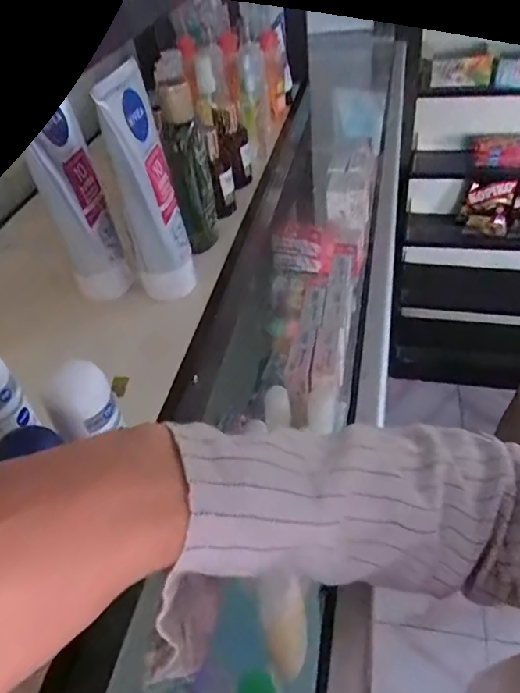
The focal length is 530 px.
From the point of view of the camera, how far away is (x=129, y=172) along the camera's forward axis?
15.37 inches

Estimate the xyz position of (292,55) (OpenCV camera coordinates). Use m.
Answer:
(0.049, -0.438, 0.801)

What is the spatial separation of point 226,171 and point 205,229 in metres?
0.09

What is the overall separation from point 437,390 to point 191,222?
155.5 centimetres

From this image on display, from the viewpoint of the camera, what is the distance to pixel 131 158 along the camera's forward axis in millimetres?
384

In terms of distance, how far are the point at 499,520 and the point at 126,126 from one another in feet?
1.11

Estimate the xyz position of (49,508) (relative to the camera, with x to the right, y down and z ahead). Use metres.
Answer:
(-0.061, 0.047, 0.154)

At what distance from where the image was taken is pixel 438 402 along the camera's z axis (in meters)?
1.88

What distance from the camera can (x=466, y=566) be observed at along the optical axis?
256 mm

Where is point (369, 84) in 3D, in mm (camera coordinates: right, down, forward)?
(270, -645, 1311)

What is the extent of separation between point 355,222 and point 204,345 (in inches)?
25.32

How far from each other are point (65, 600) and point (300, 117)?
2.804ft

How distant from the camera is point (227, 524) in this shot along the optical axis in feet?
0.57

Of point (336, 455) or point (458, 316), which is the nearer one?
point (336, 455)

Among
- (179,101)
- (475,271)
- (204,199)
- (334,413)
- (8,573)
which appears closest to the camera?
(8,573)

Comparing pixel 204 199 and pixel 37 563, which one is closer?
pixel 37 563

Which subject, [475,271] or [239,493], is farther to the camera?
[475,271]

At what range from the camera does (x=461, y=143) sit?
1.28 meters

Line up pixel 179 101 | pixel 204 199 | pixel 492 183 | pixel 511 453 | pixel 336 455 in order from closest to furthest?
pixel 336 455 → pixel 511 453 → pixel 179 101 → pixel 204 199 → pixel 492 183

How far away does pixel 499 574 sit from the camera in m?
0.27

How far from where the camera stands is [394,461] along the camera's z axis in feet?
0.79

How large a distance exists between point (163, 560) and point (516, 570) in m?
0.18

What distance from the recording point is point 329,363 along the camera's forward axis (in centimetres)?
66.0
